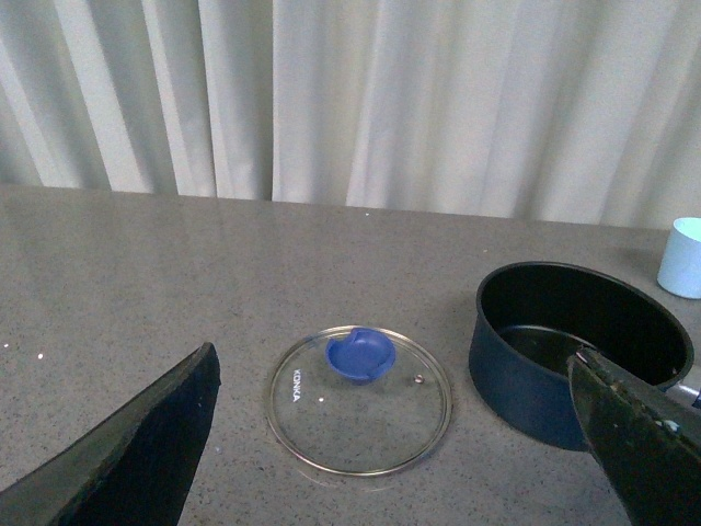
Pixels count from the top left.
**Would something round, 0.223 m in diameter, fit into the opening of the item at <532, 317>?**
No.

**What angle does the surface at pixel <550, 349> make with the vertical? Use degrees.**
87

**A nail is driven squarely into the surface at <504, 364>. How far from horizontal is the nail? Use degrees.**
6

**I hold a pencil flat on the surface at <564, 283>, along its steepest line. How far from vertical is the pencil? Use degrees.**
0

